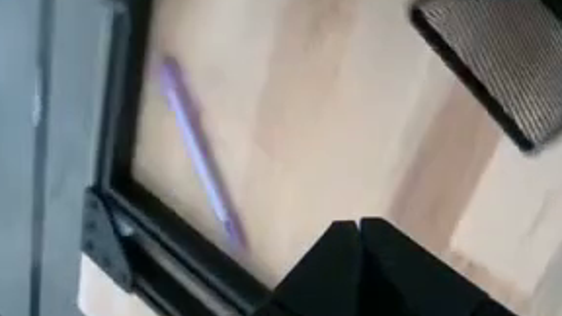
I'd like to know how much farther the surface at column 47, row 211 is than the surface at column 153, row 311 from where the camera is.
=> About 1.95 meters.
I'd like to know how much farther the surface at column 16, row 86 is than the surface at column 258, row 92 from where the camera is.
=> About 1.95 meters.
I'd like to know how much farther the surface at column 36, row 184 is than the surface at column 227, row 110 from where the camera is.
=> About 2.04 meters.
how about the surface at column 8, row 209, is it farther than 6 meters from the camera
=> No.
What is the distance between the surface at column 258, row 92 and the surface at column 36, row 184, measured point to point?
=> About 2.25 meters.
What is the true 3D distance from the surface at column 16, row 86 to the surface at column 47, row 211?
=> About 0.48 meters.
